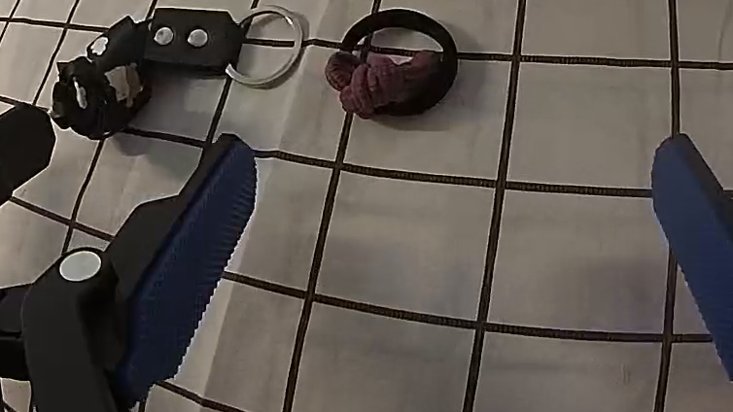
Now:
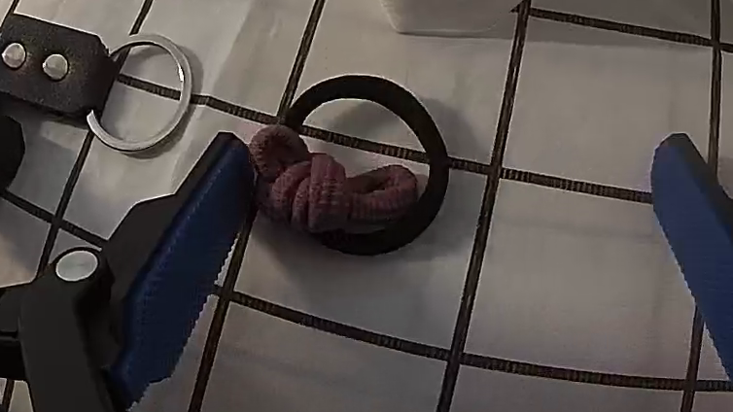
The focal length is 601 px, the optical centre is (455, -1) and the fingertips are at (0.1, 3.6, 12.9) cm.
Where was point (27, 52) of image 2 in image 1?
[174, 32]
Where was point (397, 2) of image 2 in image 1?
out of view
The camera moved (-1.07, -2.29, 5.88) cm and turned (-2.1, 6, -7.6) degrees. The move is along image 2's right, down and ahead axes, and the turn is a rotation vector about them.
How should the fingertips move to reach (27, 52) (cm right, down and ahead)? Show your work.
Same point in image 1: (174, 32)
Lens distortion: too large to triangulate
Depth ≈ 11.9 cm
Right of the camera ≈ -10.4 cm
Down from the camera ≈ 1.3 cm
From the fingertips = (right, down, depth) − fingertips = (-10.4, 1.3, 11.9) − (0.1, 3.6, 12.9) = (-10.5, -2.3, -1.0) cm
Would the fingertips close on that exact spot? no
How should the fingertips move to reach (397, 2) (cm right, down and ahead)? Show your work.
Same point in image 1: out of view, so can't triangulate
Depth ≈ 12.9 cm
Right of the camera = (x − centre x) × depth ÷ focal length = (397 − 455) × 12.9 ÷ 601 = -1.2 cm
Down from the camera = (y − centre y) × depth ÷ focal length = (2 − (-1)) × 12.9 ÷ 601 = 0.1 cm
From the fingertips = (right, down, depth) − fingertips = (-1.2, 0.1, 12.9) − (0.1, 3.6, 12.9) = (-1.3, -3.5, 0.0) cm
Would the fingertips close on that exact spot? no
